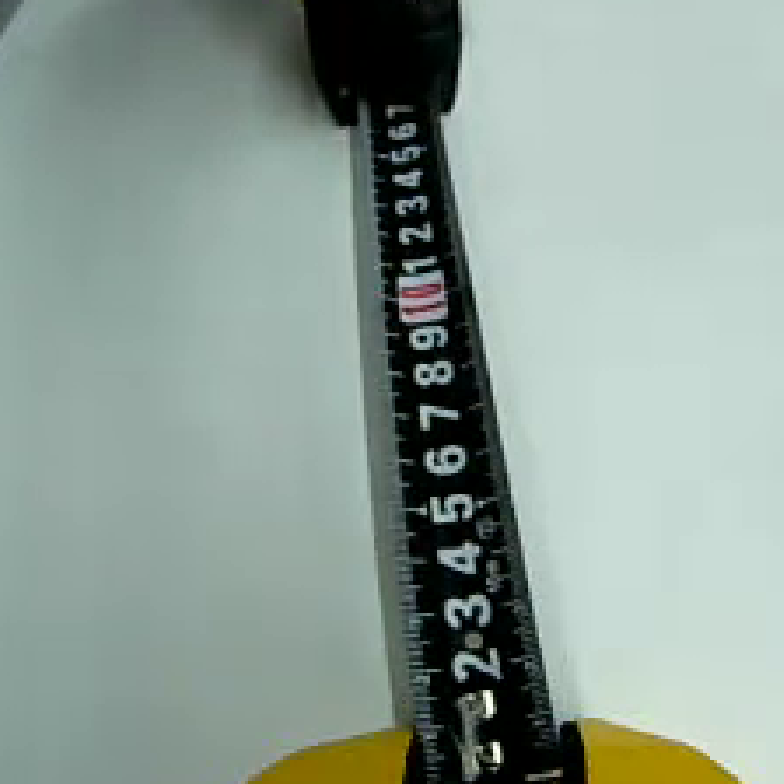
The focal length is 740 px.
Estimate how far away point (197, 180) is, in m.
0.21
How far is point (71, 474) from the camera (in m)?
0.15
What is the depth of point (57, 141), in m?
0.22
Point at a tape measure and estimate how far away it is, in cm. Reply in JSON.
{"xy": [481, 712], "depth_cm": 11.5}
